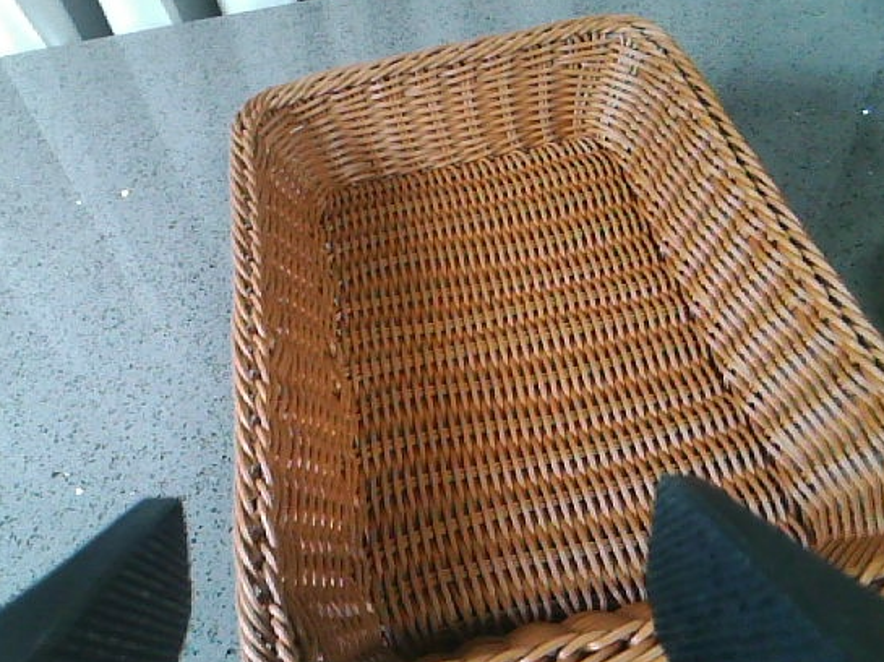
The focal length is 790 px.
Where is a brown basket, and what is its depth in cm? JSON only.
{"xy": [532, 292], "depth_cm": 39.2}
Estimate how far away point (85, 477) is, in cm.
36.9
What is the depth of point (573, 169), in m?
0.442
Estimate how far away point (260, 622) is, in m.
0.249
